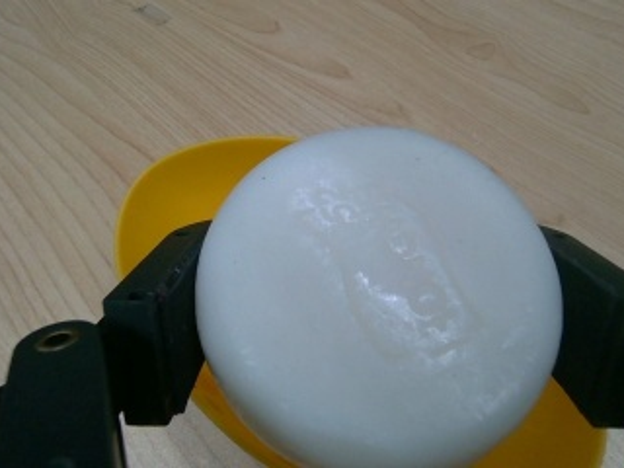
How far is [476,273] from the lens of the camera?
2.70 inches

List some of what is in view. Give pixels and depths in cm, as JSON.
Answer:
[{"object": "yellow dish", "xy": [170, 190], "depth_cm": 12.3}]

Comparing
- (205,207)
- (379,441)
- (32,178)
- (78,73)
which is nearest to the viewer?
(379,441)

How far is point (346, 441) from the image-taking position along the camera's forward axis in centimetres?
6.1

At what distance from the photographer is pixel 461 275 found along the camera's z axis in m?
0.068

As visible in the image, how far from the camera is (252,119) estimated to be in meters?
0.197

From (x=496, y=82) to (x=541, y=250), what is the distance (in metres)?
0.154

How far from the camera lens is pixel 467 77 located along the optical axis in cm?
20.1

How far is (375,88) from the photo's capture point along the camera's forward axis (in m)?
0.201

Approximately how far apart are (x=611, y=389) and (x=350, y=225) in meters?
0.051

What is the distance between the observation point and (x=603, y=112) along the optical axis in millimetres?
187

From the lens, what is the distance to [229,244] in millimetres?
74

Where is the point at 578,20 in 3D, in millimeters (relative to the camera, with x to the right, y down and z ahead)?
(138, -111, 213)

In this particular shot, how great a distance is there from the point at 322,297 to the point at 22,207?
17.3 cm

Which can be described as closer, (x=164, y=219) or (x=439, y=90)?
(x=164, y=219)

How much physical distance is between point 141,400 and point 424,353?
0.046m

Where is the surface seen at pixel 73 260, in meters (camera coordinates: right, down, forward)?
(-0.095, 0.011, 0.172)

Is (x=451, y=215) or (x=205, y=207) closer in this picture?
(x=451, y=215)
